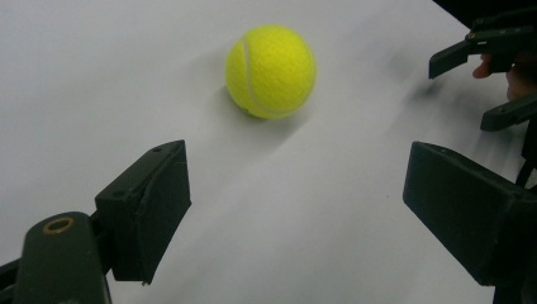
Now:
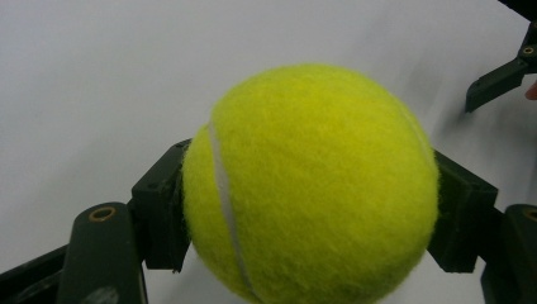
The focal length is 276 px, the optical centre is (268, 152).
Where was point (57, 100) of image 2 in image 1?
[144, 15]
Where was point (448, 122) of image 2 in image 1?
[419, 93]
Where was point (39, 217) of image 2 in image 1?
[128, 79]
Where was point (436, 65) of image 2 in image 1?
[413, 56]
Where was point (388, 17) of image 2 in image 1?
[380, 18]
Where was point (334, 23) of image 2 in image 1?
[341, 13]
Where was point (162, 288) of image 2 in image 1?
[205, 140]
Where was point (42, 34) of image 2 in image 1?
out of view
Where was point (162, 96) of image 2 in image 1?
[215, 29]
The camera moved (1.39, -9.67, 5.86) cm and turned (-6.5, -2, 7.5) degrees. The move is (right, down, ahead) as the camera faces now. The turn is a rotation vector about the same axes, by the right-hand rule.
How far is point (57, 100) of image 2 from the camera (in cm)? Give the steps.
Same point in image 1: (144, 15)
Lens distortion: small
Corrected for the turn = (144, 15) rotated by (6.5, 2, -7.5) degrees = (129, -6)
Disparity in y = -6 - 100 = -106 px
Pixels from centre = -6 - 152 = -158 px
Depth = (focal length * move down - pixels from centre * move ahead) / disparity = (276 * (-9.67) - (-158) * 5.86) / (-106) = (-2668.92 - (-925.88)) / (-106) = -1743.04 / (-106) = 16.4 cm
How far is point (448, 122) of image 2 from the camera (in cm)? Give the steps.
Same point in image 1: (419, 93)
Lens distortion: small
Corrected for the turn = (419, 93) rotated by (6.5, 2, -7.5) degrees = (426, 37)
Disparity in y = 37 - 122 = -85 px
Pixels from centre = 37 - 152 = -115 px
Depth = (focal length * move down - pixels from centre * move ahead) / disparity = (276 * (-9.67) - (-115) * 5.86) / (-85) = (-2668.92 - (-673.9)) / (-85) = -1995.02 / (-85) = 23.5 cm
